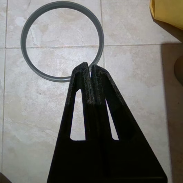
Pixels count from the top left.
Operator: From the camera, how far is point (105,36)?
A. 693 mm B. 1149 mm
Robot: A.
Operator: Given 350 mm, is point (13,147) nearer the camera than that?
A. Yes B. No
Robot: B.
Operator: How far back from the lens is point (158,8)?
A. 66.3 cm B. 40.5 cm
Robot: A.
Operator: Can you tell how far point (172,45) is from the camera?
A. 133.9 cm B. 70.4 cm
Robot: B.
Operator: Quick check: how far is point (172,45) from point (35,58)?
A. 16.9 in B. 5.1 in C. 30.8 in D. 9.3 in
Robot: A.
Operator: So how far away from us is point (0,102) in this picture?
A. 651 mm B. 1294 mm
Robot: A.
